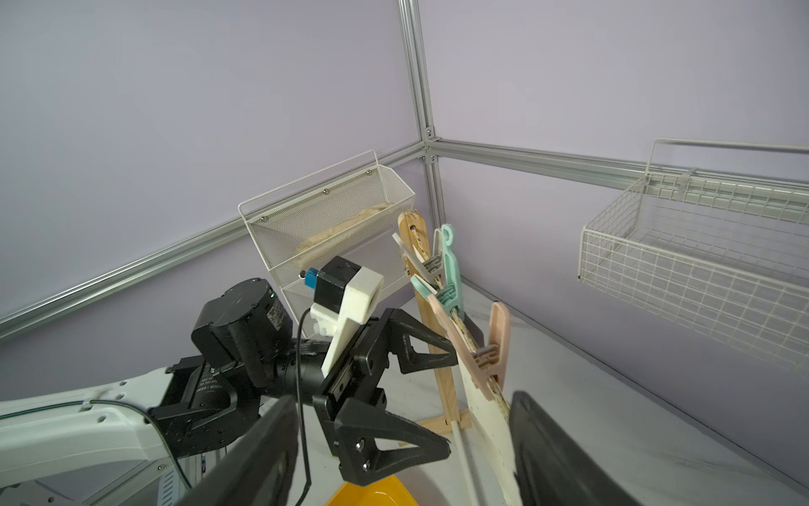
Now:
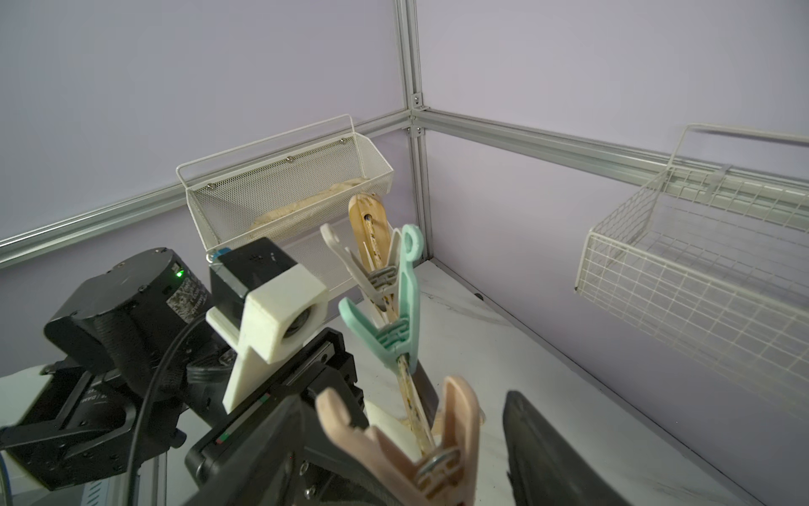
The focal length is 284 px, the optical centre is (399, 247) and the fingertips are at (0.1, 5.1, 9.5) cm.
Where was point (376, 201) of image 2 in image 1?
[418, 215]
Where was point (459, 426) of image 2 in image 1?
[498, 333]
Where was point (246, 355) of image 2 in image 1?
[344, 324]
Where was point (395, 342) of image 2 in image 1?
[447, 300]
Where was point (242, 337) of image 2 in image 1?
[341, 314]
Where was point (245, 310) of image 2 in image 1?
[345, 295]
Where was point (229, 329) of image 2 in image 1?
[328, 314]
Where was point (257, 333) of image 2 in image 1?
[353, 307]
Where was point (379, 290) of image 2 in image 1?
[430, 272]
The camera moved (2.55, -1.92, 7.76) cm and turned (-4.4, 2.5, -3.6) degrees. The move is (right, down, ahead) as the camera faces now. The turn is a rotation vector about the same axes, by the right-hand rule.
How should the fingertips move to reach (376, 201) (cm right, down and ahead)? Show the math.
Match in image 1: (418, 215)
Lens distortion: small
Corrected for the turn = (418, 215) rotated by (4.4, -2.5, 3.6) degrees = (408, 194)
Shift in x = 408 - 376 = 32 px
Pixels from centre = 408 - 399 = 9 px
Depth = (focal length * move right - pixels from centre * move ahead) / shift = (284 * 2.55 - 9 * 7.76) / 32 = (724.2 - 69.84) / 32 = 654.36 / 32 = 20.4 cm
Right of the camera ≈ -1.6 cm
Down from the camera ≈ -3.0 cm
From the fingertips = (right, down, depth) - fingertips = (-1.6, -3.0, 20.4) - (0.1, 5.1, 9.5) = (-1.7, -8.1, 10.9) cm
If I closed now, would that point be between the fingertips? no
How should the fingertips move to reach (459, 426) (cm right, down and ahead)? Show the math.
Match in image 1: (498, 333)
Lens distortion: small
Corrected for the turn = (498, 333) rotated by (4.4, -2.5, 3.6) degrees = (478, 314)
Shift in y = 314 - 426 = -112 px
Pixels from centre = 314 - 247 = 67 px
Depth = (focal length * move down - pixels from centre * move ahead) / shift = (284 * (-1.92) - 67 * 7.76) / (-112) = (-545.28 - 519.92) / (-112) = -1065.2 / (-112) = 9.5 cm
Right of the camera ≈ 2.0 cm
Down from the camera ≈ 5.6 cm
From the fingertips = (right, down, depth) - fingertips = (2.0, 5.6, 9.5) - (0.1, 5.1, 9.5) = (1.9, 0.5, 0.0) cm
If I closed now, would that point be between the fingertips? yes
